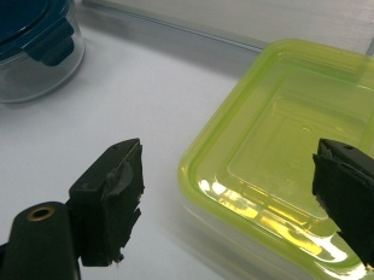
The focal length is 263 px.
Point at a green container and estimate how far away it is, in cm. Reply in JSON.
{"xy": [305, 155], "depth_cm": 20.2}
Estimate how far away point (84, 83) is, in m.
0.286
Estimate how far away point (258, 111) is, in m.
0.231
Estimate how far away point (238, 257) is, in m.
0.169
